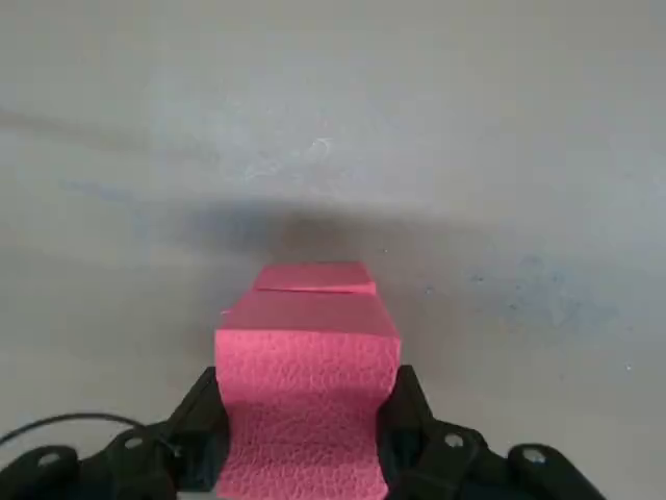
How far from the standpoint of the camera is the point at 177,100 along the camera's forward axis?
232 mm

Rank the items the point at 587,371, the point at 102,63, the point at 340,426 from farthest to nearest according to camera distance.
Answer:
the point at 587,371 > the point at 102,63 > the point at 340,426

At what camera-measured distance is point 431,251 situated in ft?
0.835

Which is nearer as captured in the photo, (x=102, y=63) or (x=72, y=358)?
(x=102, y=63)

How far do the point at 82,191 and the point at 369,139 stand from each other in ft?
0.569

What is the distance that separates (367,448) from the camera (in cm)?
12.2

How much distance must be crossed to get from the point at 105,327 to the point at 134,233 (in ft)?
0.208

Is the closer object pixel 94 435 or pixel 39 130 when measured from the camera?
pixel 39 130

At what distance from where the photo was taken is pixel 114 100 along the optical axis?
23.0cm

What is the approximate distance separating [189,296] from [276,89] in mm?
136

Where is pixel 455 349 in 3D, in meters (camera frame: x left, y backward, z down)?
(-0.079, -0.266, 0.063)

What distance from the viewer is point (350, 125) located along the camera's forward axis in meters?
0.239

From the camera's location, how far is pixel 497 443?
0.280 metres

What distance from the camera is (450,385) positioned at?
270mm

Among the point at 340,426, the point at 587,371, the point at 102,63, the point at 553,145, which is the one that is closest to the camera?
the point at 340,426

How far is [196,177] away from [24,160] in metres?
0.099

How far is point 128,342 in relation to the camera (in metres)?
0.253

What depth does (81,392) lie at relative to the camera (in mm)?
257

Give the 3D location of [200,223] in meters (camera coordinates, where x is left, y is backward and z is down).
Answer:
(0.082, -0.244, -0.019)

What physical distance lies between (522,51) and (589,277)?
149mm

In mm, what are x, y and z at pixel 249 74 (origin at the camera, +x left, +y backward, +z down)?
(50, -231, -104)

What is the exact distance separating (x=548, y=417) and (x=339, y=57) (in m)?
0.275

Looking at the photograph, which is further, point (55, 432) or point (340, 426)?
point (55, 432)
